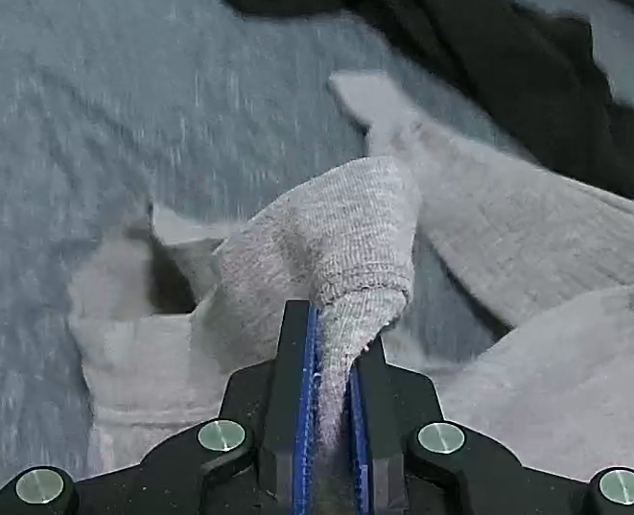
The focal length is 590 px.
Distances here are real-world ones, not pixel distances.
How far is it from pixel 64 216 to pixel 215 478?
0.332 meters

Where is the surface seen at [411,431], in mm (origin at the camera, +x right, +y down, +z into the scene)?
(14, 27, 86)

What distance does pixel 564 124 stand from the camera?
62.4 centimetres

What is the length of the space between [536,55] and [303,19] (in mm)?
272

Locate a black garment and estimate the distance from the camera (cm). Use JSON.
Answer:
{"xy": [469, 17], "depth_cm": 59.7}

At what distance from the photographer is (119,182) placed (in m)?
0.397

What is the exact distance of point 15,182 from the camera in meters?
0.361

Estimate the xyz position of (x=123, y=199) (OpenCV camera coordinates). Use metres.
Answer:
(-0.134, -0.037, 0.393)

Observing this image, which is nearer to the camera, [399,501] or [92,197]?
[399,501]

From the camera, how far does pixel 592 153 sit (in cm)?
60.8

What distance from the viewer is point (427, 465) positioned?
78mm

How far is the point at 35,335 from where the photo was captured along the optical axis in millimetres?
323

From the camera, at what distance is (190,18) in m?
0.516

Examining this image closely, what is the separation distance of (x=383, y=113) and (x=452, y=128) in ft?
0.292

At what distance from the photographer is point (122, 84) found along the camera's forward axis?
0.443 meters

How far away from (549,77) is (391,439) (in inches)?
25.45

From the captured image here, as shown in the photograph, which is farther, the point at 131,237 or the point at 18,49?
the point at 18,49

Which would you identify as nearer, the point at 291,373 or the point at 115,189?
the point at 291,373

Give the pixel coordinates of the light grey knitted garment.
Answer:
[565,276]
